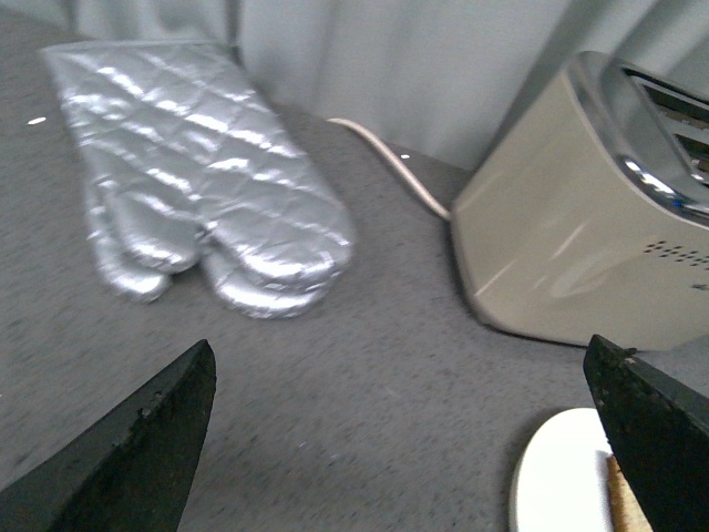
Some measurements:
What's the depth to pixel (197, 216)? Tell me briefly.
Close to 11.4 inches.
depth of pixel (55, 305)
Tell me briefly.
Close to 10.4 inches.
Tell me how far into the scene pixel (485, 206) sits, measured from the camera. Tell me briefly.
Its depth is about 13.3 inches.
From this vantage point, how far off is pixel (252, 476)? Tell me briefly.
Pixel (252, 476) sits about 9.8 inches away.
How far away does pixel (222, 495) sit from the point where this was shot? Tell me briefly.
Estimated at 9.4 inches.
